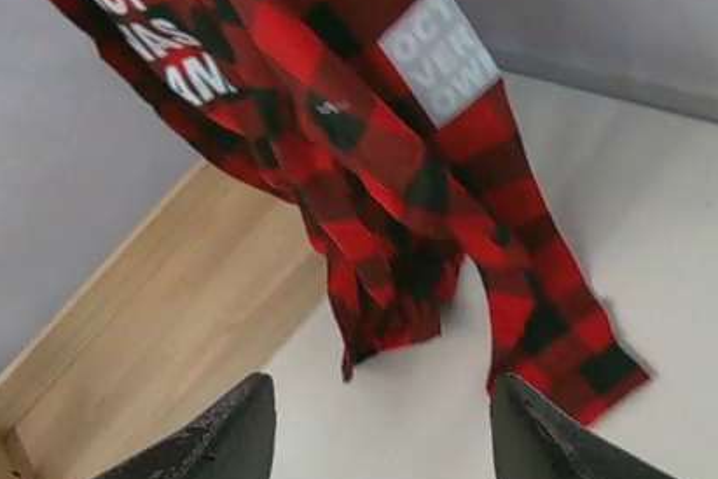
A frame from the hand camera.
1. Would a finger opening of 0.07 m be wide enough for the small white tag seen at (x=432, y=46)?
Yes.
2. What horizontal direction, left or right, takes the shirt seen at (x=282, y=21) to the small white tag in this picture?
Right.
